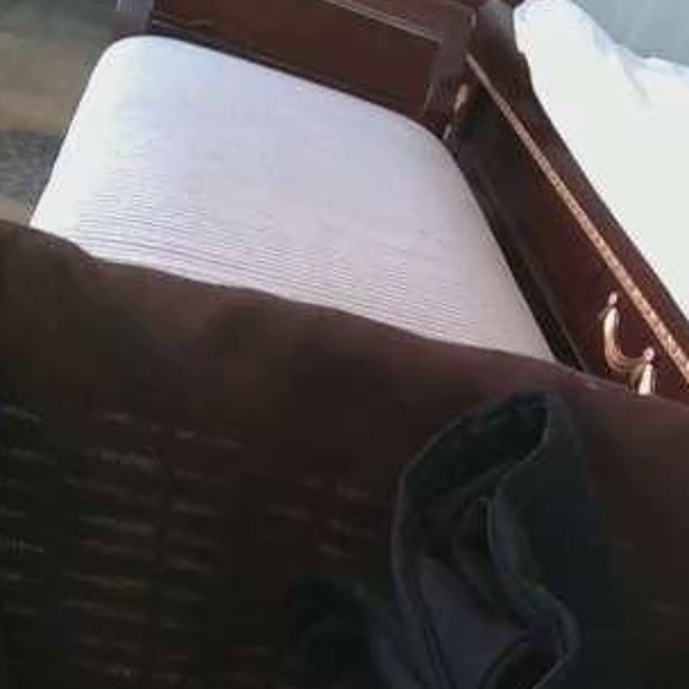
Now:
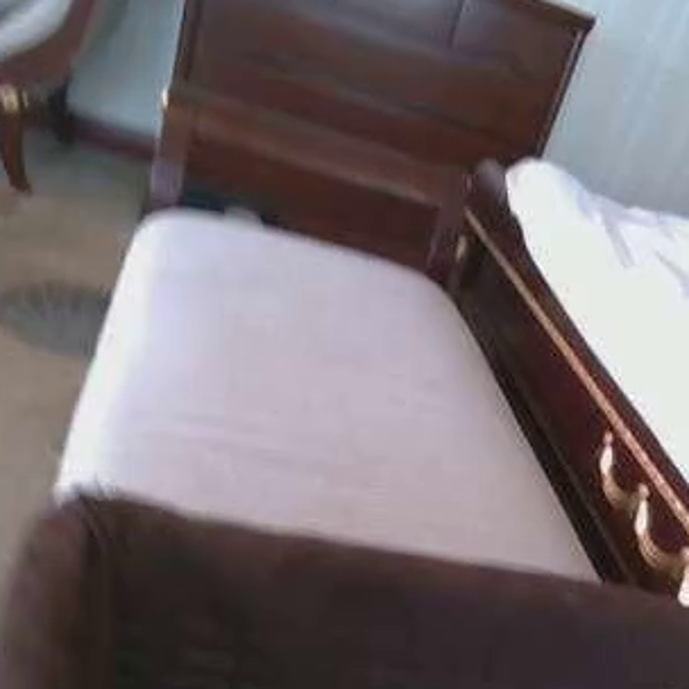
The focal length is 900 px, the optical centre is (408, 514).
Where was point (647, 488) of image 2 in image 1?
[653, 350]
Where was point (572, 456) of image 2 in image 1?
[575, 325]
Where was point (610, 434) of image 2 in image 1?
[616, 292]
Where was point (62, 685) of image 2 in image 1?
out of view
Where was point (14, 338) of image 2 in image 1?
out of view
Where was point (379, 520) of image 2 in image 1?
hidden
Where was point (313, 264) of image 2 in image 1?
[298, 100]
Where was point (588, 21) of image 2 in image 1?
out of view
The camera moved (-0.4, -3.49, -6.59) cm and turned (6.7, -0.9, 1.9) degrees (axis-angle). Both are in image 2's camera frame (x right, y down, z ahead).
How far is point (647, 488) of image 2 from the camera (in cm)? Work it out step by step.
In image 1: (653, 350)
Lens distortion: small
Corrected for the turn = (653, 350) rotated by (-6.7, 0.9, -1.9) degrees = (661, 448)
Shift in y = 448 - 488 = -40 px
Pixels from centre = 448 - 514 = -66 px
Depth = (focal length · move down - pixels from centre · move ahead) / shift = (900 · (-3.49) - (-66) · (-6.59)) / (-40) = (-3141 - 434.94) / (-40) = -3575.94 / (-40) = 89.4 cm
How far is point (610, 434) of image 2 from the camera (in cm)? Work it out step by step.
In image 1: (616, 292)
Lens distortion: small
Corrected for the turn = (616, 292) rotated by (-6.7, 0.9, -1.9) degrees = (621, 394)
Shift in y = 394 - 434 = -40 px
Pixels from centre = 394 - 514 = -120 px
Depth = (focal length · move down - pixels from centre · move ahead) / shift = (900 · (-3.49) - (-120) · (-6.59)) / (-40) = (-3141 - 790.8) / (-40) = -3931.8 / (-40) = 98.3 cm
